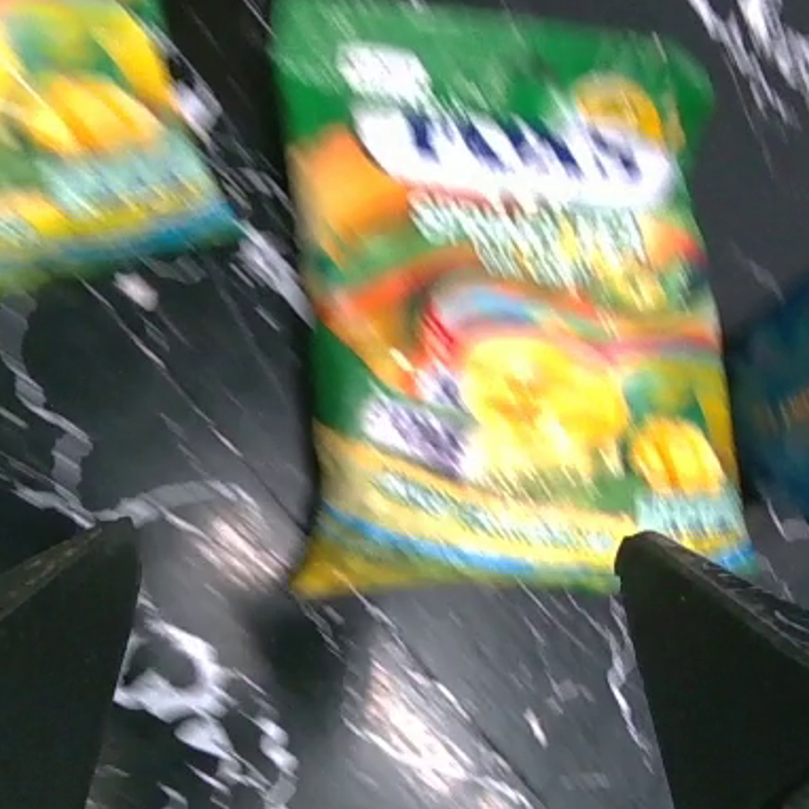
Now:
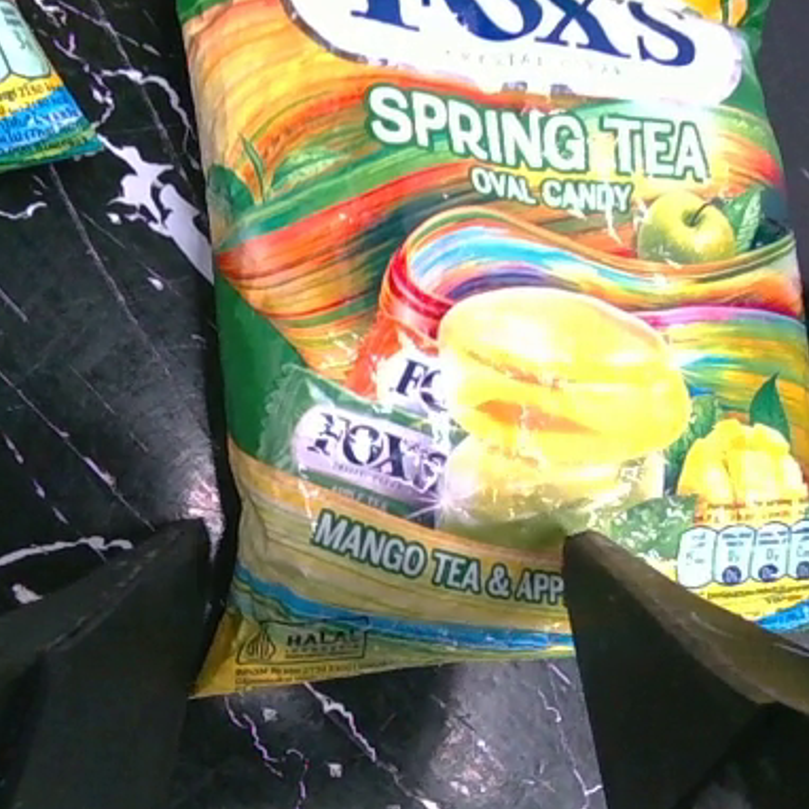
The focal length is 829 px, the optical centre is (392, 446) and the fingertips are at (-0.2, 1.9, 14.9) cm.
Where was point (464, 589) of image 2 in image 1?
[484, 528]
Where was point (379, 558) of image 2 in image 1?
[425, 503]
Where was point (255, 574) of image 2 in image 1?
[339, 511]
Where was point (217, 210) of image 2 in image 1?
[313, 277]
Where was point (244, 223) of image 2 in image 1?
[332, 285]
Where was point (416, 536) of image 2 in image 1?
[449, 490]
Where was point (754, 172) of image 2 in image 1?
[680, 252]
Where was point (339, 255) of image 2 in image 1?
[395, 306]
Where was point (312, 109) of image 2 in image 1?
[375, 210]
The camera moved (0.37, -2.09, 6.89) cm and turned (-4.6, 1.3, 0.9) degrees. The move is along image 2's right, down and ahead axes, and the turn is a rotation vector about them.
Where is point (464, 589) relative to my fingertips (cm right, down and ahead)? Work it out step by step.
Match in image 1: (484, 528)
Lens distortion: small
Corrected for the turn = (484, 528) rotated by (4.6, -1.3, -0.9) degrees = (465, 460)
Disparity in y = 460 - 589 = -129 px
Pixels from centre = 460 - 446 = 14 px
Depth = (focal length · move down - pixels from centre · move ahead) / disparity = (829 · (-2.09) - 14 · 6.89) / (-129) = (-1732.61 - 96.46) / (-129) = -1829.07 / (-129) = 14.2 cm
Right of the camera = (x - centre x) · depth / focal length = (464 - 392) · 14.2 / 829 = 1.2 cm
Down from the camera = (y - centre y) · depth / focal length = (589 - 446) · 14.2 / 829 = 2.4 cm
From the fingertips = (right, down, depth) - fingertips = (1.2, 2.4, 14.2) - (-0.2, 1.9, 14.9) = (1.4, 0.5, -0.7) cm
If I closed now, would that point be between the fingertips? yes
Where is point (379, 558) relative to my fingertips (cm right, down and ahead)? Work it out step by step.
Match in image 1: (425, 503)
Lens distortion: small
Corrected for the turn = (425, 503) rotated by (4.6, -1.3, -0.9) degrees = (406, 436)
Disparity in y = 436 - 558 = -122 px
Pixels from centre = 436 - 446 = -10 px
Depth = (focal length · move down - pixels from centre · move ahead) / disparity = (829 · (-2.09) - (-10) · 6.89) / (-122) = (-1732.61 - (-68.9)) / (-122) = -1663.71 / (-122) = 13.6 cm
Right of the camera = (x - centre x) · depth / focal length = (379 - 392) · 13.6 / 829 = -0.2 cm
Down from the camera = (y - centre y) · depth / focal length = (558 - 446) · 13.6 / 829 = 1.8 cm
From the fingertips = (right, down, depth) - fingertips = (-0.2, 1.8, 13.6) - (-0.2, 1.9, 14.9) = (0.0, -0.1, -1.3) cm
If I closed now, would that point be between the fingertips? maybe
